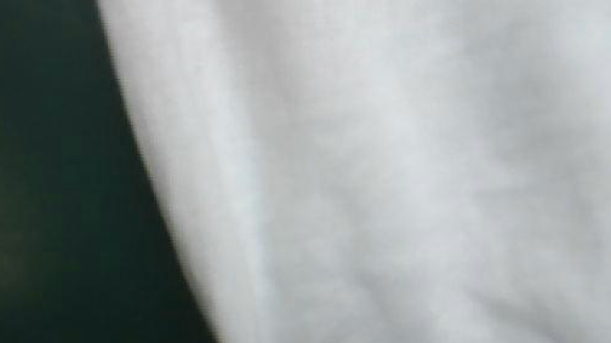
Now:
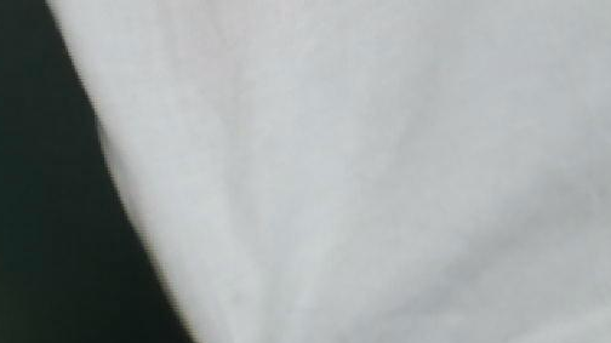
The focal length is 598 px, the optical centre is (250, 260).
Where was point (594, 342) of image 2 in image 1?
out of view
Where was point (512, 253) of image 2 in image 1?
out of view
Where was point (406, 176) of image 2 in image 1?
[383, 318]
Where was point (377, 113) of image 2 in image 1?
[337, 236]
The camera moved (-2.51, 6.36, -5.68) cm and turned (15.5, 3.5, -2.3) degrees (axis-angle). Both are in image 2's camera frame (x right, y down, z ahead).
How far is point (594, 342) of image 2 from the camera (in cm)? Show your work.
Match in image 1: out of view, so can't triangulate
Depth ≈ 16.4 cm
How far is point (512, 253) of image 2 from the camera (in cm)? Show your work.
Match in image 1: out of view, so can't triangulate
Depth ≈ 16.4 cm
